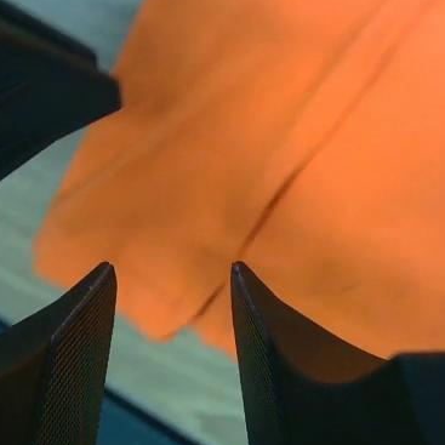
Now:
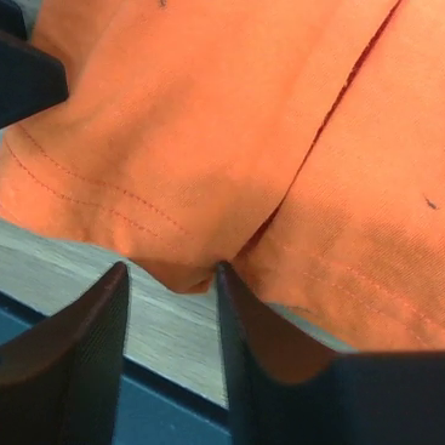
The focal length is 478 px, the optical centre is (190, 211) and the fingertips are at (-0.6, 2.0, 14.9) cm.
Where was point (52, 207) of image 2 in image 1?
[73, 273]
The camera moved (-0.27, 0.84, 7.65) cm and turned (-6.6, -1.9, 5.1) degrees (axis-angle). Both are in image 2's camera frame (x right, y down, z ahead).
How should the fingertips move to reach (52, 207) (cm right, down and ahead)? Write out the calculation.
Same point in image 1: (73, 273)
Lens distortion: small
Without the rotation = (73, 273) rotated by (6.6, 1.9, -5.1) degrees = (94, 227)
Shift in x = 94 − 52 = 42 px
Pixels from centre = 94 − 190 = -96 px
Depth = (focal length × move right − pixels from centre × move ahead) ÷ shift = (478 × (-0.27) − (-96) × 7.65) ÷ 42 = (-129.06 − (-734.4)) ÷ 42 = 605.34 ÷ 42 = 14.4 cm
Right of the camera = (x − centre x) × depth ÷ focal length = (52 − 190) × 14.4 ÷ 478 = -4.2 cm
Down from the camera = (y − centre y) × depth ÷ focal length = (207 − 211) × 14.4 ÷ 478 = -0.1 cm
Offset = (right, down, depth) − fingertips = (-4.2, -0.1, 14.4) − (-0.6, 2.0, 14.9) = (-3.6, -2.1, -0.5) cm
Between the fingers? maybe
